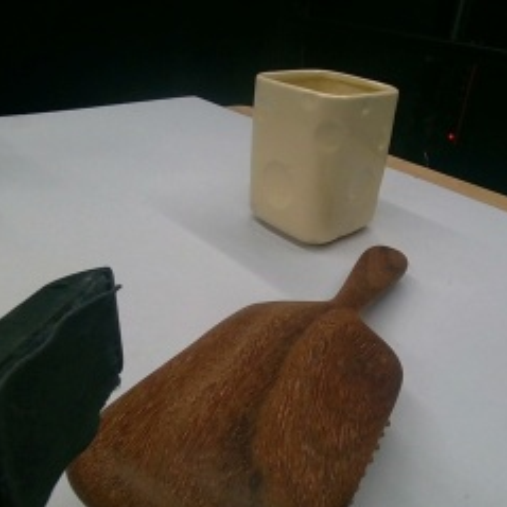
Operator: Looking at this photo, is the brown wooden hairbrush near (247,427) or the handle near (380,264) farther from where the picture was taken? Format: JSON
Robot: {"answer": "handle"}
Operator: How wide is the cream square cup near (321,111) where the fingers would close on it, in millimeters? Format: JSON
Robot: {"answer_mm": 95}
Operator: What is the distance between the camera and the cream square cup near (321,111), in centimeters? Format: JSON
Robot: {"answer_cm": 28.4}
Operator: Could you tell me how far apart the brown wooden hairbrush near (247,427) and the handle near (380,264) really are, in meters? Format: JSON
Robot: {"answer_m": 0.156}
